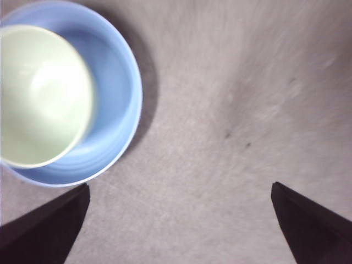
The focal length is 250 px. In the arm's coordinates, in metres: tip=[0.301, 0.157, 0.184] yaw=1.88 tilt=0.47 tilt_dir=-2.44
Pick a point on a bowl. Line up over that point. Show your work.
Bowl: pixel (41, 93)
Where the gripper would land: (206, 166)
Gap right in the image: about -0.192 m
Gap up in the image: about 0.083 m
Image right, in the arm's axes = (cos(yaw), sin(yaw)) = (cos(1.88), sin(1.88)) = (-0.304, 0.953)
Image up, in the arm's axes = (-sin(yaw), cos(yaw)) = (-0.953, -0.304)
Move = gap right * image right + gap up * image up = -0.192 * (-0.304, 0.953) + 0.083 * (-0.953, -0.304) = (-0.021, -0.208) m
Goal = tip + move = (0.301, 0.157) + (-0.021, -0.208) = (0.280, -0.051) m
Length of the move = sqrt((-0.021)^2 + (-0.208)^2) = 0.209 m
Already lined up (within 0.02 m)? 0.209 >= 0.02, so no
